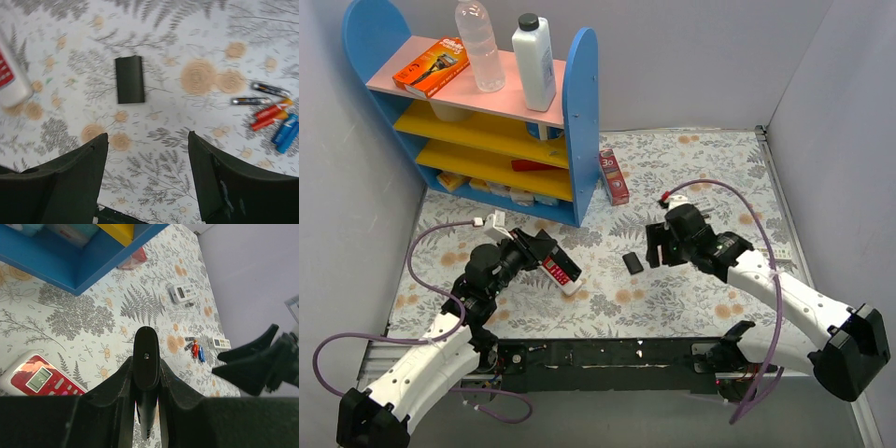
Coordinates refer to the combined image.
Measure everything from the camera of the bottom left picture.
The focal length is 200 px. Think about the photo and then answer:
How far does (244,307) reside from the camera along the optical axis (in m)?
0.757

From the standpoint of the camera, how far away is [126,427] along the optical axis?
70mm

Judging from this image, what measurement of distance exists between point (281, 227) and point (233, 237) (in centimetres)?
15.9

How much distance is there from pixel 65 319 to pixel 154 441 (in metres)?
0.261

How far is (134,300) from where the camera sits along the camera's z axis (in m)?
0.413

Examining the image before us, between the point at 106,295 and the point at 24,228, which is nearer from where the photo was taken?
the point at 24,228

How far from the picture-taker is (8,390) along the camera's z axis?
202mm

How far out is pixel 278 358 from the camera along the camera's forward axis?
275 millimetres

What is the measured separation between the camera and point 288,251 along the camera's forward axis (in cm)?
66.8

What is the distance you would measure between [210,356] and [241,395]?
262mm

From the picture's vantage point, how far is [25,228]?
0.245 m

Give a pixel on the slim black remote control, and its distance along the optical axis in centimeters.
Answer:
(145, 349), 10.4 centimeters

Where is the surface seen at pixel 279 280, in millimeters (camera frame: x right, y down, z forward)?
(458, -196, 684)

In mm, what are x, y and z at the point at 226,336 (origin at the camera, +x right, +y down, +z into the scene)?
(318, 4, 797)

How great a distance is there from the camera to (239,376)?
31.5cm

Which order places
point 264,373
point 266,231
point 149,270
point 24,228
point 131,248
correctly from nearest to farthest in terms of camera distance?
point 131,248
point 24,228
point 264,373
point 149,270
point 266,231

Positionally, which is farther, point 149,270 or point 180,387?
point 149,270

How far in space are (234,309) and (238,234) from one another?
0.301m
